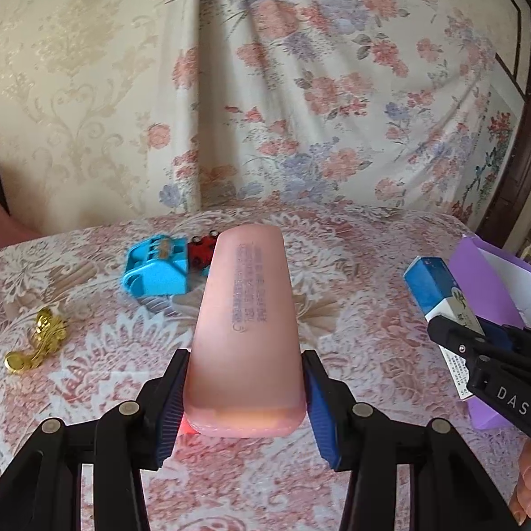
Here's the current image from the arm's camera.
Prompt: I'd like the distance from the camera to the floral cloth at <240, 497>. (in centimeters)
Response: about 17.1 cm

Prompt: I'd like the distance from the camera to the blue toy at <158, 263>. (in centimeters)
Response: about 28.2 cm

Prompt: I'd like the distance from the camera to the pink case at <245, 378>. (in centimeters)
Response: about 9.9 cm

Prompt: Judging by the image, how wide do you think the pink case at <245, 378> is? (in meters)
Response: about 0.045 m

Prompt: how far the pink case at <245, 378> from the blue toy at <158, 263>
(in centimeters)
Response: about 21.2 cm

